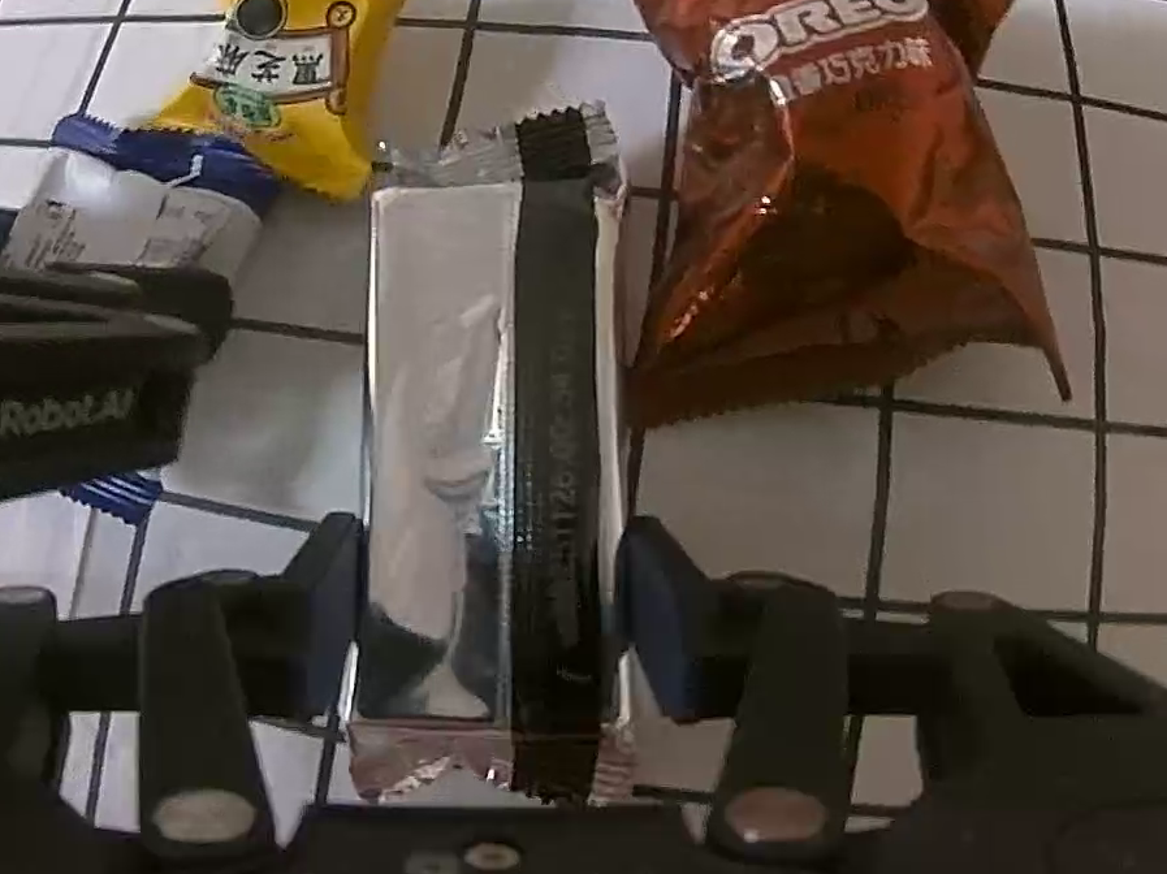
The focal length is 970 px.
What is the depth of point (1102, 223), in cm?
18.0
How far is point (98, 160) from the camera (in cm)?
20.2
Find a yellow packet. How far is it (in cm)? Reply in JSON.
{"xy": [288, 81], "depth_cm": 18.9}
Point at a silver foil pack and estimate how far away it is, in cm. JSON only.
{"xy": [489, 656], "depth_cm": 13.0}
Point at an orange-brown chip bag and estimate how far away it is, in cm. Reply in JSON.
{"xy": [851, 239], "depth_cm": 14.7}
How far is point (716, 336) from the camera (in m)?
0.17
